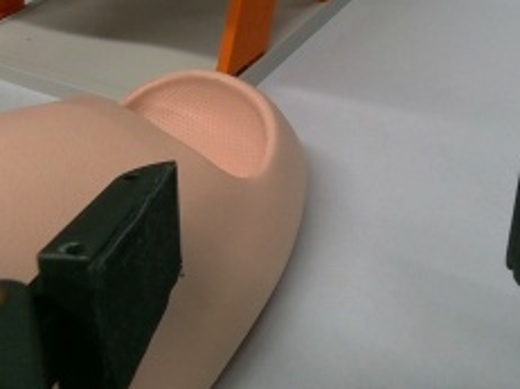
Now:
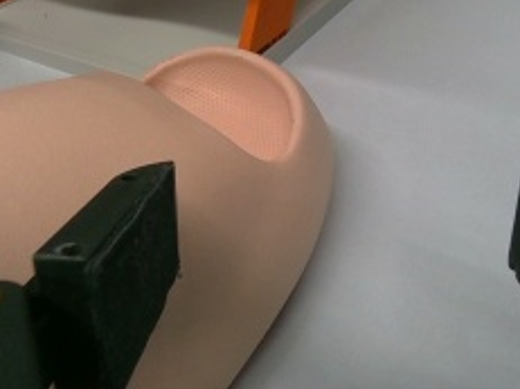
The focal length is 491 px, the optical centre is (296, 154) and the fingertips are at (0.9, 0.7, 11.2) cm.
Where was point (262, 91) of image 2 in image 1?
[238, 111]
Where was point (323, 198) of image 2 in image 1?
[296, 213]
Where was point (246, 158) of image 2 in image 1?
[223, 176]
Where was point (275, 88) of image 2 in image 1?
[251, 109]
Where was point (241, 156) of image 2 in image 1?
[218, 173]
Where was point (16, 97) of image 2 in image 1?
[2, 122]
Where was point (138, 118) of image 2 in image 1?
[120, 139]
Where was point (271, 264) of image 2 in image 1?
[248, 273]
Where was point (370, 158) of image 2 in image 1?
[343, 173]
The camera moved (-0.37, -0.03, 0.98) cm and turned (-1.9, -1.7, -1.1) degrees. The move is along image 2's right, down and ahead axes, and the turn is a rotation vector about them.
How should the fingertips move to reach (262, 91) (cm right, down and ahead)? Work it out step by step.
Match in image 1: (238, 111)
Lens distortion: small
Without the rotation = (238, 111) rotated by (1.9, 1.7, 1.1) degrees = (254, 94)
Disparity in x = 254 - 262 = -8 px, too small to triangulate
Estimated depth ≈ 18.7 cm
Right of the camera = (x - centre x) × depth / focal length = (262 - 296) × 18.7 / 491 = -1.3 cm
Down from the camera = (y - centre y) × depth / focal length = (91 - 154) × 18.7 / 491 = -2.4 cm
From the fingertips = (right, down, depth) - fingertips = (-1.3, -2.4, 18.7) - (0.9, 0.7, 11.2) = (-2.2, -3.1, 7.5) cm
If I closed now, would that point be between the fingertips? no
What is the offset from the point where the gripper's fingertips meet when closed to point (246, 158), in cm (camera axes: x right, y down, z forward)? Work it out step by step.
Match in image 1: (223, 176)
Lens distortion: small
Without the rotation = (223, 176) rotated by (1.9, 1.7, 1.1) degrees = (238, 158)
Disparity in x = 238 - 246 = -8 px, too small to triangulate
Estimated depth ≈ 14.3 cm
Right of the camera = (x - centre x) × depth / focal length = (246 - 296) × 14.3 / 491 = -1.5 cm
Down from the camera = (y - centre y) × depth / focal length = (158 - 154) × 14.3 / 491 = 0.1 cm
From the fingertips = (right, down, depth) - fingertips = (-1.5, 0.1, 14.3) - (0.9, 0.7, 11.2) = (-2.4, -0.6, 3.1) cm
If I closed now, would that point be between the fingertips? no
